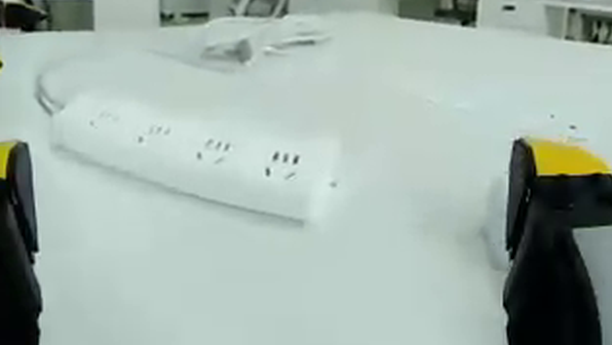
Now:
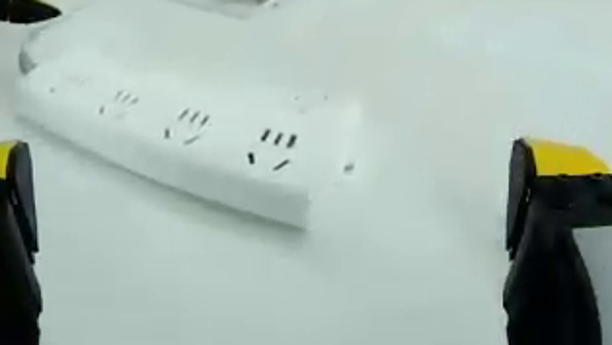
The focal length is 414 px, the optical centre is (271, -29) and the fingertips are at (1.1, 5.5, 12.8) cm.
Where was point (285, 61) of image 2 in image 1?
[271, 111]
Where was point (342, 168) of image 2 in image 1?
[327, 183]
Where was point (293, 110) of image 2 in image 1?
[284, 138]
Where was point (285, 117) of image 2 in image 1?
[278, 142]
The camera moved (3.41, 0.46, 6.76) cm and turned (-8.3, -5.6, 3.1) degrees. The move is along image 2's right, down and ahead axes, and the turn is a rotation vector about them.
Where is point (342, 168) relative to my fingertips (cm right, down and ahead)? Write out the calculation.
Same point in image 1: (327, 183)
Lens distortion: too large to triangulate
Estimated depth ≈ 18.9 cm
Right of the camera ≈ 3.6 cm
Down from the camera ≈ 9.9 cm
From the fingertips = (right, down, depth) - fingertips = (3.6, 9.9, 18.9) - (1.1, 5.5, 12.8) = (2.5, 4.4, 6.1) cm
Would the fingertips close on that exact spot? no
